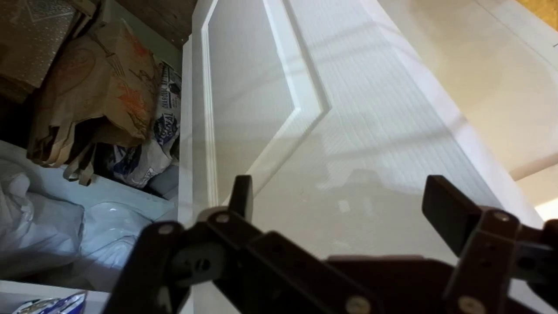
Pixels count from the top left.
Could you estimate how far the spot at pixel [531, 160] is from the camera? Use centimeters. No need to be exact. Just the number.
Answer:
41
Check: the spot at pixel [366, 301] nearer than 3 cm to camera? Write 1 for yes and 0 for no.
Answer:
0
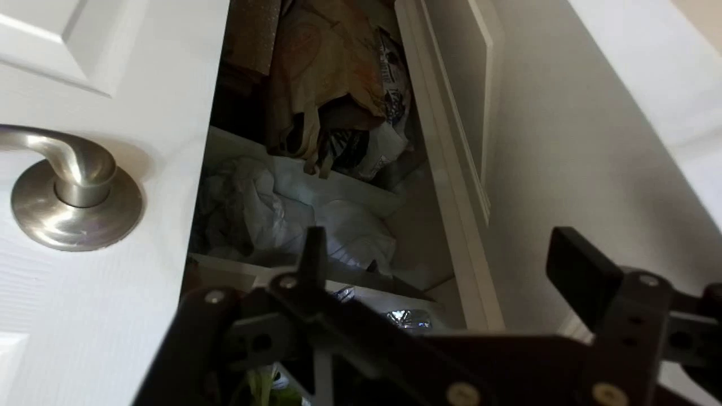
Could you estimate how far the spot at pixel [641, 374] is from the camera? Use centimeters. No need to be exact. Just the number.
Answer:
7
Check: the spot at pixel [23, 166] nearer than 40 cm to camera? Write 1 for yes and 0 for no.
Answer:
1
